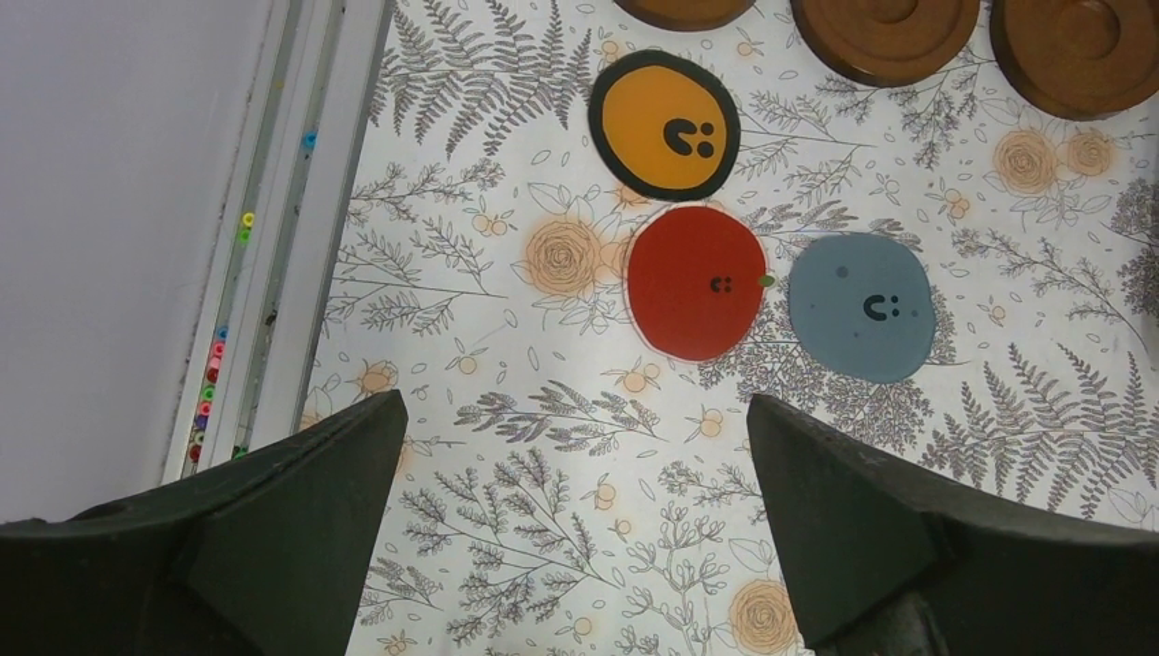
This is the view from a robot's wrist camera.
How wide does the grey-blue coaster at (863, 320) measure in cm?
8.5 cm.
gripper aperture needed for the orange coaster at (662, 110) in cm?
8.7 cm.
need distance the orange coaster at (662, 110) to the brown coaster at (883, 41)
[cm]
13.5 cm.
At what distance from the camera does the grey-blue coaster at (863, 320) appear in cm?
32.8 cm.
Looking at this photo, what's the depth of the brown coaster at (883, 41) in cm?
33.5 cm.
